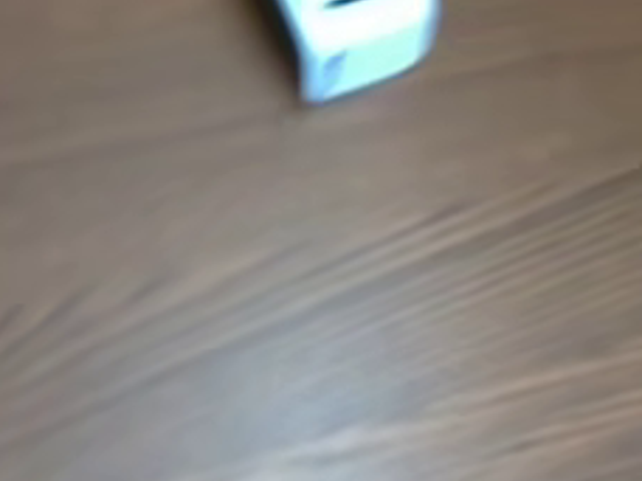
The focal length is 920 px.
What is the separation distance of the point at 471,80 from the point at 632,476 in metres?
0.289

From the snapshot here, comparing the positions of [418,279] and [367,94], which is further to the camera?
[367,94]

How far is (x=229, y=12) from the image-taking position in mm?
633

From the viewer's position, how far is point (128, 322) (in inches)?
21.07

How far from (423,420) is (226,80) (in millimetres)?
252

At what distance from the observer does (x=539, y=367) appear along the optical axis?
0.554 m

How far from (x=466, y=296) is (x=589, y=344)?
0.086m

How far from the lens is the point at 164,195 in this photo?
1.874ft

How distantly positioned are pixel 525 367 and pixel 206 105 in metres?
0.258

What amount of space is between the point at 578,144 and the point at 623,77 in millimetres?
74

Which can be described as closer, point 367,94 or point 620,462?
point 620,462

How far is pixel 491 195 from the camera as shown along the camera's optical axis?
0.600 meters

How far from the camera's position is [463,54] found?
64.5cm

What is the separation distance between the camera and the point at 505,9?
2.188 ft

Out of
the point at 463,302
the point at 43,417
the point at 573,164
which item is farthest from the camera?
the point at 573,164

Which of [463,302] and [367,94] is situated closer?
[463,302]

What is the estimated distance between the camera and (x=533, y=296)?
57.3 cm

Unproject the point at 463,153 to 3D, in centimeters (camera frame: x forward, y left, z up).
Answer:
(61.1, -9.6, 5.8)

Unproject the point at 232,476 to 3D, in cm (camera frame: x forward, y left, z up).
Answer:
(50.5, 4.7, -13.0)

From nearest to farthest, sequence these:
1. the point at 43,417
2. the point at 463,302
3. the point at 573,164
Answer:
1. the point at 43,417
2. the point at 463,302
3. the point at 573,164

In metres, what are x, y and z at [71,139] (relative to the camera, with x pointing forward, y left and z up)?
(0.580, 0.145, 0.059)

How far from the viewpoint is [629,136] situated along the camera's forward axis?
0.635m

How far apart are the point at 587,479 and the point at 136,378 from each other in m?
0.268
